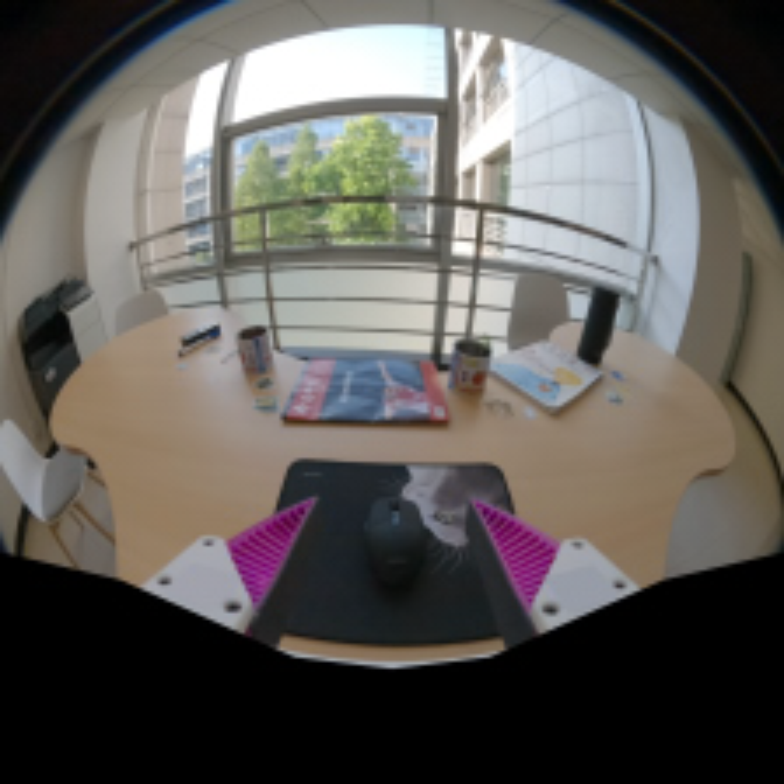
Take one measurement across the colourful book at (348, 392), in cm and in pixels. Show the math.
Real span ≈ 28.2 cm
Opposite edges: (292, 392), (442, 392)
Apparent span = 442 - 292 = 150 px
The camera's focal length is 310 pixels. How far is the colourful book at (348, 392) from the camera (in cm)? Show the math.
Depth = focal length · real span / apparent span = 310 · 28.2 / 150 = 58.3 cm
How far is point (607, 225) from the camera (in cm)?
177.8
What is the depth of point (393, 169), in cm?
145.3
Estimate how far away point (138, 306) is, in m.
1.140
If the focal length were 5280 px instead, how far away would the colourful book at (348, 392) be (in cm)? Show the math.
Depth = focal length · real span / apparent span = 5280 · 28.2 / 150 = 992.6 cm
